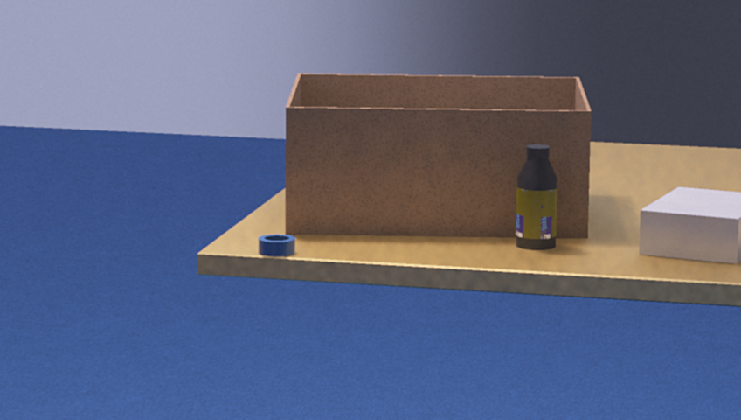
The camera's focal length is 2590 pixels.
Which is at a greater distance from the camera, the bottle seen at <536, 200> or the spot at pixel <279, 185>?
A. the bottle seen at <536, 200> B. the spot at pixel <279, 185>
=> B. the spot at pixel <279, 185>
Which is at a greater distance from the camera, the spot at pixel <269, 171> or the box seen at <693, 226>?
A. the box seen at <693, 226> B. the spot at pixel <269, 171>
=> B. the spot at pixel <269, 171>
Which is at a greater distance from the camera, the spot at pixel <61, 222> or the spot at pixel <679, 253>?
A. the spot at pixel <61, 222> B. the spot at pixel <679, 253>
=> A. the spot at pixel <61, 222>
